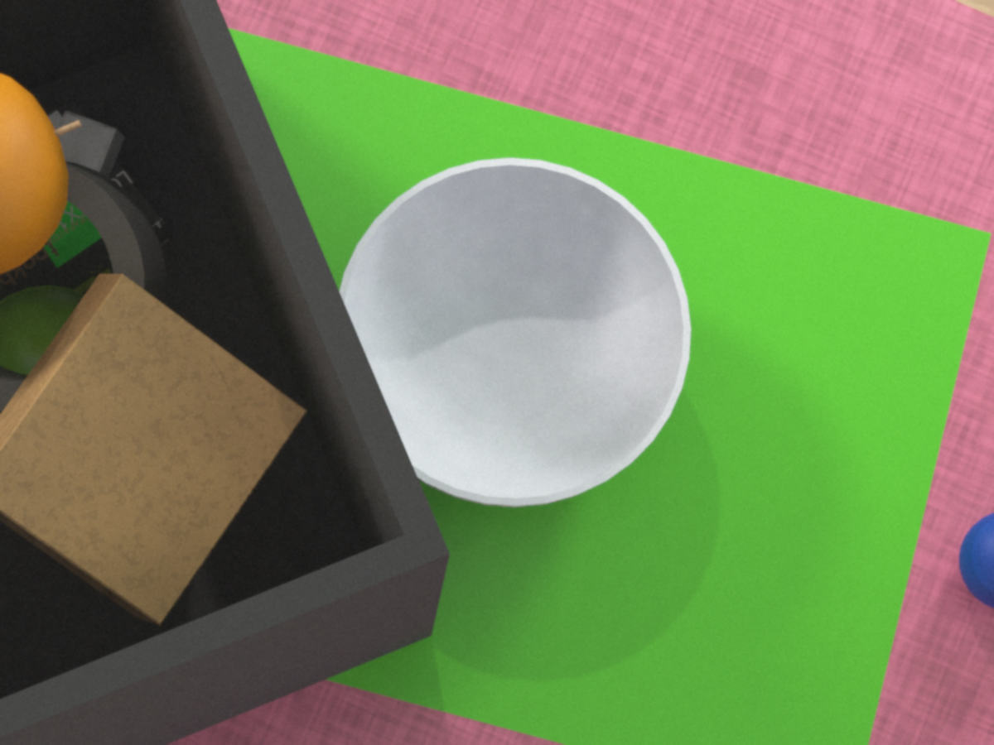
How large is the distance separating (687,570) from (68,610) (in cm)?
26.3

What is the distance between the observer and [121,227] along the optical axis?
4.273 feet

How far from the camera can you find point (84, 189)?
130.3cm

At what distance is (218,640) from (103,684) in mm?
43

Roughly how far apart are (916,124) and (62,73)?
1.231 ft

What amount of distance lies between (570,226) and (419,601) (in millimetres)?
212

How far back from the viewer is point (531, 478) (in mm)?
1421

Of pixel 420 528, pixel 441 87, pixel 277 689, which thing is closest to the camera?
pixel 420 528

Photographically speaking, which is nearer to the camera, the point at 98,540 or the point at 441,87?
the point at 98,540

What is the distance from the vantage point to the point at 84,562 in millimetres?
1261

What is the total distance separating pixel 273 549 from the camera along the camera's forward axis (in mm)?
1428

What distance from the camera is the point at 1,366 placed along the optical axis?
4.448 feet

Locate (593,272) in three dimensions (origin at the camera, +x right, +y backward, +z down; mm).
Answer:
(41, -1446, -43)

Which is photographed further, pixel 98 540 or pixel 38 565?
pixel 38 565

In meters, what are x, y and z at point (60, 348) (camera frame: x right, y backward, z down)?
(-0.164, -1.269, -0.009)

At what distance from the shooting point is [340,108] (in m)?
1.47

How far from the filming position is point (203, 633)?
1.20 m
